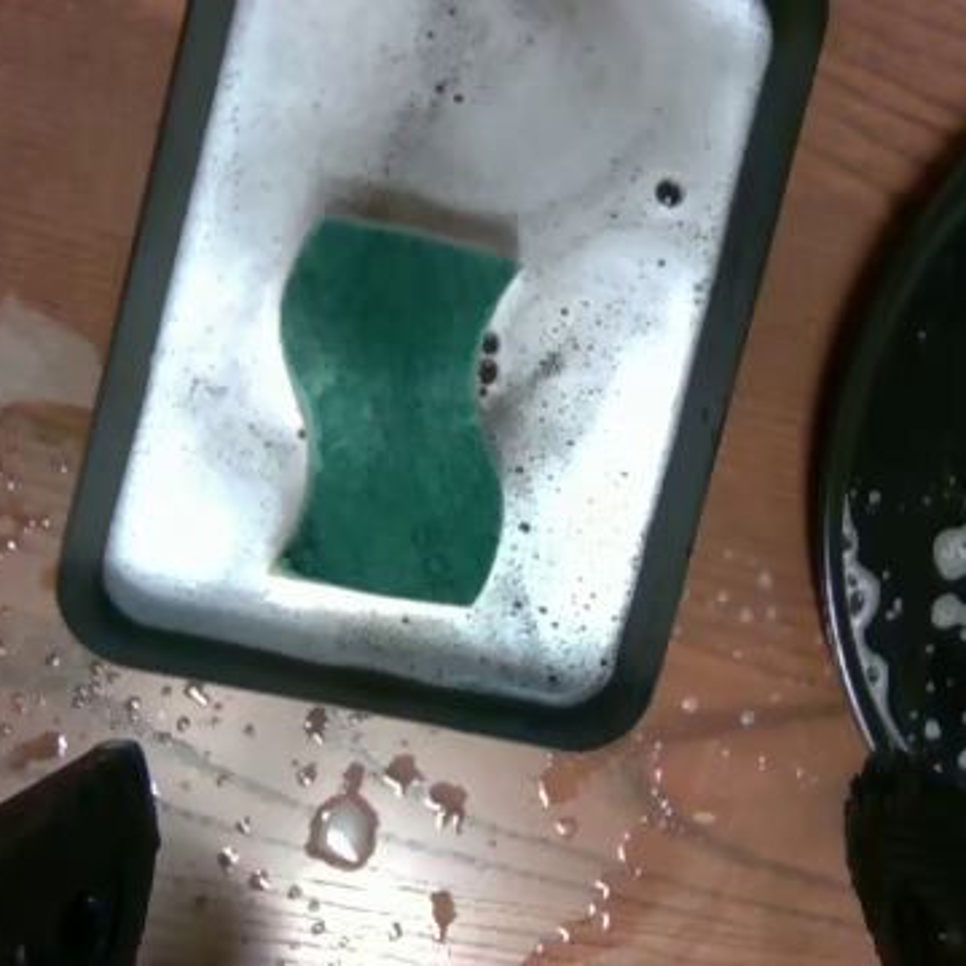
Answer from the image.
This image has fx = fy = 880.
**Question:** If the hand keeps moving straight where it points, how far until the fingertips are level with the green sponge? Not visible? Then just say none.
**Answer:** About 18.3 cm, forward only.

